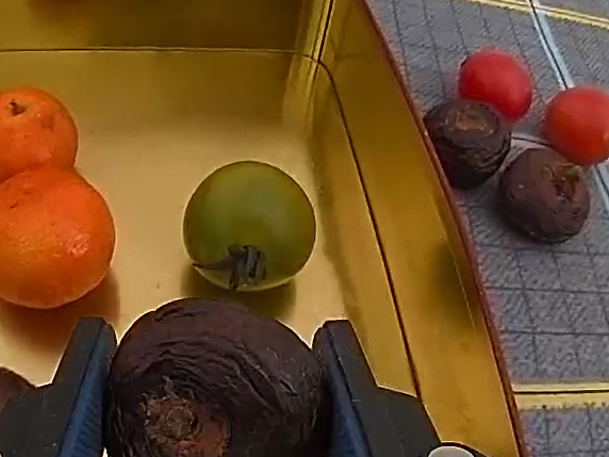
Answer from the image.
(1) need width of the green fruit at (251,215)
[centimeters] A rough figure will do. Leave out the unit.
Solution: 4
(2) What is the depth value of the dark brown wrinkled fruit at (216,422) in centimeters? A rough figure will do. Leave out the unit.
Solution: 10
